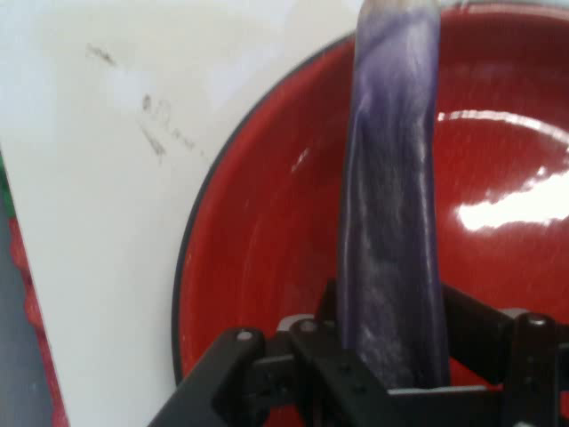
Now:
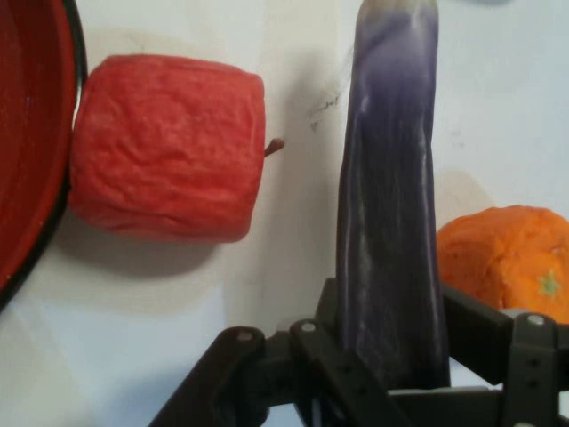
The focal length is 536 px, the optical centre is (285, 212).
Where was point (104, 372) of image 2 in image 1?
out of view
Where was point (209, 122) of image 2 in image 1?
out of view
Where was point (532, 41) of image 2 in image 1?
out of view
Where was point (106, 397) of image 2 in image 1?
out of view
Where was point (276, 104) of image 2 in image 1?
out of view
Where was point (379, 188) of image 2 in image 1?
moved
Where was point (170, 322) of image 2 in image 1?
out of view
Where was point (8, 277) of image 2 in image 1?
out of view
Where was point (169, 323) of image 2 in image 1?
out of view
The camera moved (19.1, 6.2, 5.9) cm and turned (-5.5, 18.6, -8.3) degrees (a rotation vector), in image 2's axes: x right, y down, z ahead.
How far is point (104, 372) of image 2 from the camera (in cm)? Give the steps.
Same point in image 1: out of view, so can't triangulate
Depth by eye ≈ 21.0 cm
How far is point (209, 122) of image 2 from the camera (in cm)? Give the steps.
Same point in image 1: out of view, so can't triangulate
Depth by eye ≈ 16.9 cm
